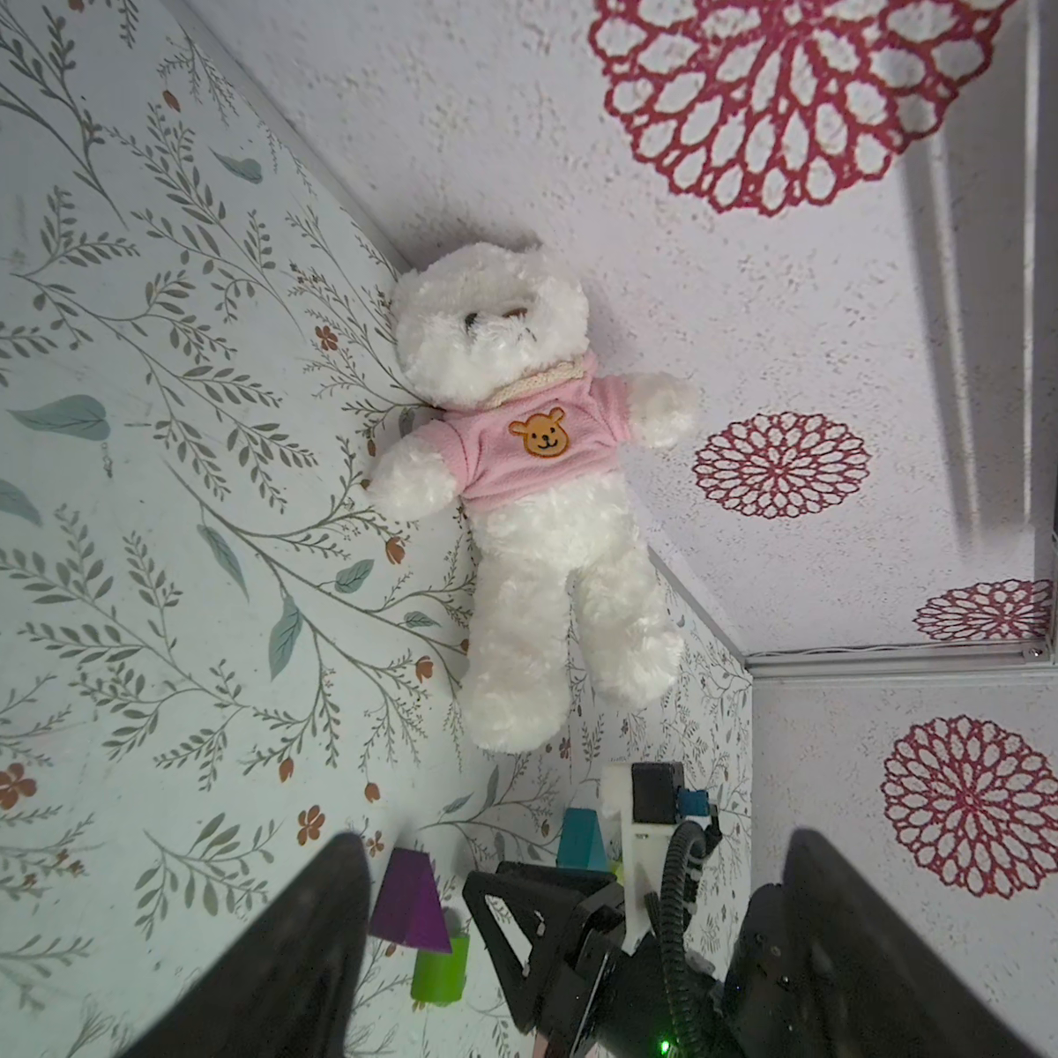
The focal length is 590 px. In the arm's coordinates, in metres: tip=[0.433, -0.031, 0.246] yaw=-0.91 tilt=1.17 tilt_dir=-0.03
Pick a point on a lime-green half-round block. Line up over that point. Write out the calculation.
Lime-green half-round block: at (441, 972)
Where the gripper would land: (586, 858)
Gap right in the picture ~ 0.193 m, after correcting for the viewing angle (in raw pixels, the point is left of the landing spot)
Gap up in the picture ~ -0.101 m
Picture right, in the arm's axes = (cos(yaw), sin(yaw)) = (cos(-0.91), sin(-0.91)) = (0.614, -0.790)
Picture up, in the arm's axes = (-sin(yaw), cos(yaw)) = (0.790, 0.614)
Move = gap right * picture right + gap up * picture up = 0.193 * (0.614, -0.790) + (-0.101) * (0.790, 0.614) = (0.039, -0.214) m
Target = tip + move = (0.433, -0.031) + (0.039, -0.214) = (0.472, -0.245) m
Distance to move = sqrt(0.039**2 + (-0.214)**2) = 0.218 m
Lined up before the move (within 0.02 m)? 0.218 >= 0.02, so no
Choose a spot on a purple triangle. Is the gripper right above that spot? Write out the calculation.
Purple triangle: at (406, 920)
Where the gripper would land: (586, 858)
Gap right in the picture ~ 0.160 m, after correcting for the viewing angle (in raw pixels, the point is left of the landing spot)
Gap up in the picture ~ -0.069 m
Picture right, in the arm's axes = (cos(yaw), sin(yaw)) = (cos(-0.91), sin(-0.91)) = (0.614, -0.790)
Picture up, in the arm's axes = (-sin(yaw), cos(yaw)) = (0.790, 0.614)
Move = gap right * picture right + gap up * picture up = 0.160 * (0.614, -0.790) + (-0.069) * (0.790, 0.614) = (0.044, -0.169) m
Target = tip + move = (0.433, -0.031) + (0.044, -0.169) = (0.477, -0.200) m
Distance to move = sqrt(0.044**2 + (-0.169)**2) = 0.175 m
Lined up (within 0.02 m)? 0.175 >= 0.02, so no
